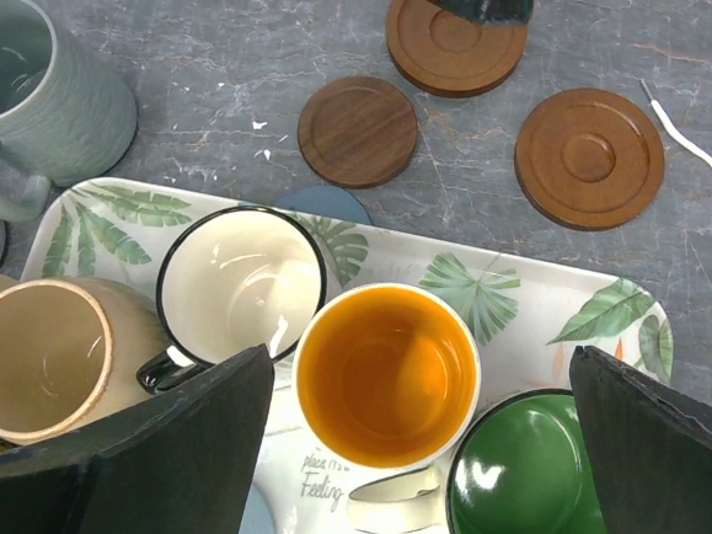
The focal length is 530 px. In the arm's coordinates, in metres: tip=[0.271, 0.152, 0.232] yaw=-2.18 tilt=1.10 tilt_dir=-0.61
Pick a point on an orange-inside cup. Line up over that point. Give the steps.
Orange-inside cup: pixel (386, 375)
Where the gripper would land: (421, 387)
Error right in the picture: about -0.024 m
Error up in the picture: about 0.008 m
Picture right, in the arm's axes = (cos(yaw), sin(yaw)) = (cos(-2.18), sin(-2.18)) = (-0.572, -0.820)
Picture up, in the arm's axes = (-sin(yaw), cos(yaw)) = (0.820, -0.572)
Move = error right * picture right + error up * picture up = -0.024 * (-0.572, -0.820) + 0.008 * (0.820, -0.572) = (0.020, 0.015) m
Target = tip + move = (0.271, 0.152) + (0.020, 0.015) = (0.291, 0.167) m
Length of the move = sqrt(0.020^2 + 0.015^2) = 0.025 m
Already lined up (within 0.02 m)? 0.025 >= 0.02, so no
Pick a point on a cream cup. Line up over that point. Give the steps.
Cream cup: pixel (241, 283)
Where the gripper would land: (421, 387)
Error right in the picture: about -0.109 m
Error up in the picture: about 0.060 m
Picture right, in the arm's axes = (cos(yaw), sin(yaw)) = (cos(-2.18), sin(-2.18)) = (-0.572, -0.820)
Picture up, in the arm's axes = (-sin(yaw), cos(yaw)) = (0.820, -0.572)
Move = error right * picture right + error up * picture up = -0.109 * (-0.572, -0.820) + 0.060 * (0.820, -0.572) = (0.112, 0.055) m
Target = tip + move = (0.271, 0.152) + (0.112, 0.055) = (0.383, 0.207) m
Length of the move = sqrt(0.112^2 + 0.055^2) = 0.125 m
Already lined up (within 0.02 m)? 0.125 >= 0.02, so no
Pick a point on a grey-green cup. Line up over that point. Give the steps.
Grey-green cup: pixel (11, 80)
Where the gripper would land: (421, 387)
Error right in the picture: about -0.293 m
Error up in the picture: about 0.212 m
Picture right, in the arm's axes = (cos(yaw), sin(yaw)) = (cos(-2.18), sin(-2.18)) = (-0.572, -0.820)
Picture up, in the arm's axes = (-sin(yaw), cos(yaw)) = (0.820, -0.572)
Move = error right * picture right + error up * picture up = -0.293 * (-0.572, -0.820) + 0.212 * (0.820, -0.572) = (0.341, 0.119) m
Target = tip + move = (0.271, 0.152) + (0.341, 0.119) = (0.612, 0.271) m
Length of the move = sqrt(0.341^2 + 0.119^2) = 0.361 m
Already lined up (within 0.02 m)? 0.361 >= 0.02, so no
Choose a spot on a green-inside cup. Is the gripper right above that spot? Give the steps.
Green-inside cup: pixel (534, 492)
Where the gripper would land: (421, 387)
Error right in the picture: about 0.072 m
Error up in the picture: about -0.067 m
Picture right, in the arm's axes = (cos(yaw), sin(yaw)) = (cos(-2.18), sin(-2.18)) = (-0.572, -0.820)
Picture up, in the arm's axes = (-sin(yaw), cos(yaw)) = (0.820, -0.572)
Move = error right * picture right + error up * picture up = 0.072 * (-0.572, -0.820) + (-0.067) * (0.820, -0.572) = (-0.096, -0.021) m
Target = tip + move = (0.271, 0.152) + (-0.096, -0.021) = (0.175, 0.131) m
Length of the move = sqrt((-0.096)^2 + (-0.021)^2) = 0.098 m
Lined up (within 0.02 m)? 0.098 >= 0.02, so no
